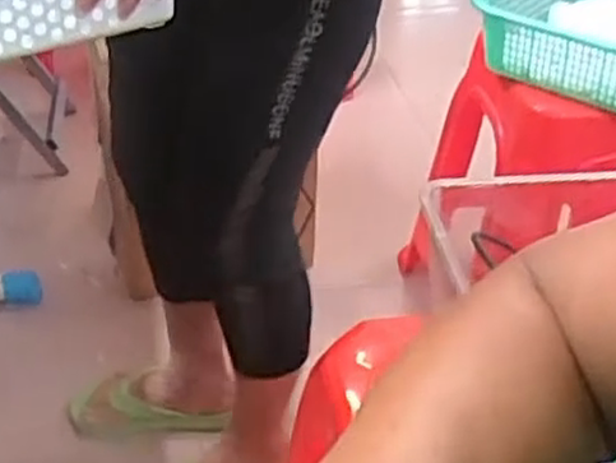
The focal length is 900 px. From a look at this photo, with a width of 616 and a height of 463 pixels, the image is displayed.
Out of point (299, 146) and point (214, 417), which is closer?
point (299, 146)

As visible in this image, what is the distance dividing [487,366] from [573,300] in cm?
4.2

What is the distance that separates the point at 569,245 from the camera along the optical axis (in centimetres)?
36.8

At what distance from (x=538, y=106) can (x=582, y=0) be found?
0.994 ft

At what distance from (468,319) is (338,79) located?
1.979 ft

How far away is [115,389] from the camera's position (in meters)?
1.276

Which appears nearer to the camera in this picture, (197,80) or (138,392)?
(197,80)

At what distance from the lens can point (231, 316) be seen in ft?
3.293

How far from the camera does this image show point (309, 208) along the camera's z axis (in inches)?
56.50

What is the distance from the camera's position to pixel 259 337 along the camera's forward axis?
1.031 m

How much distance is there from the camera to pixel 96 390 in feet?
4.215

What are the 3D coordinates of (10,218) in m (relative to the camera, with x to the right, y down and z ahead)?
(-0.595, -0.025, 1.753)

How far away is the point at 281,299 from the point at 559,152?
40.8 cm

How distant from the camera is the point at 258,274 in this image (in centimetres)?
99.0

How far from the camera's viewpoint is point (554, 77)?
3.851 feet

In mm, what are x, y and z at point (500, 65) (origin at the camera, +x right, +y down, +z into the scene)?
(258, -224, 1231)

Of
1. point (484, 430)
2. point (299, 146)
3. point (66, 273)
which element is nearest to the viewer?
point (484, 430)

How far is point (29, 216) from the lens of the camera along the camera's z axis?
175.4 cm

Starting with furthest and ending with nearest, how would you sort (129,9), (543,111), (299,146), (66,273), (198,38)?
1. (66,273)
2. (543,111)
3. (299,146)
4. (198,38)
5. (129,9)

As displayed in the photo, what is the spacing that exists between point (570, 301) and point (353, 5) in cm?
57.5

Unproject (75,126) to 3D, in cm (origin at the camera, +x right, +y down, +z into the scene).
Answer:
(-53.2, -24.0, 201.3)

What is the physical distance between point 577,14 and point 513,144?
0.351 meters
